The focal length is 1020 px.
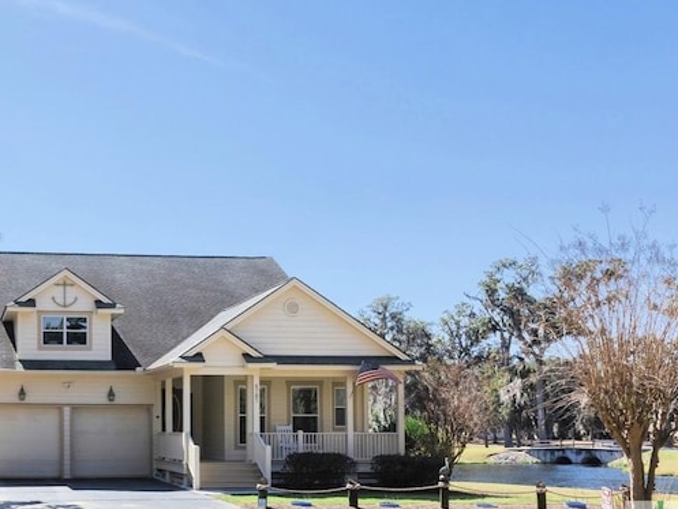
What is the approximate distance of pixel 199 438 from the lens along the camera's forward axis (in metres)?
33.2

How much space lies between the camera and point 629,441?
64.0 ft

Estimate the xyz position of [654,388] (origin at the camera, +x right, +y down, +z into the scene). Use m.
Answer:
(5.82, 2.47, 18.82)

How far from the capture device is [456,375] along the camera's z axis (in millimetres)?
36611

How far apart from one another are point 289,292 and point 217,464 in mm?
5460

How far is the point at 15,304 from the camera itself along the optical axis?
1245 inches

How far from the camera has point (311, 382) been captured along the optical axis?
1267 inches

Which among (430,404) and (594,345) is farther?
(430,404)

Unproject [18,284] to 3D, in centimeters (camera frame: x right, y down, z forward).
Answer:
(-1157, 108, 3659)

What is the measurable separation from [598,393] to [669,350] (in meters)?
1.54

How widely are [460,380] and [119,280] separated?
43.2 feet

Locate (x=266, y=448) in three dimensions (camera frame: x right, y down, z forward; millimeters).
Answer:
(-1996, 5347, 27987)

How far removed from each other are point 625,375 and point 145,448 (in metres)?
19.2

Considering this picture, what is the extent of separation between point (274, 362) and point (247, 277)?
1075 cm

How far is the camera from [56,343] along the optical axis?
3234 cm

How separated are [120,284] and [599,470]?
34177 millimetres

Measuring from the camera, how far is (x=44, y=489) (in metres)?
28.0

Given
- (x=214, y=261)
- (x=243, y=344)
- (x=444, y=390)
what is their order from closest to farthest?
(x=243, y=344), (x=444, y=390), (x=214, y=261)

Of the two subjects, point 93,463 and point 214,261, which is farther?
point 214,261

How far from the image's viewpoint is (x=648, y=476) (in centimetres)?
1983

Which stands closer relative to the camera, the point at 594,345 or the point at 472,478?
the point at 594,345

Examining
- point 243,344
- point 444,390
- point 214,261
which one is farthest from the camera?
point 214,261

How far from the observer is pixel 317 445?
98.1 ft
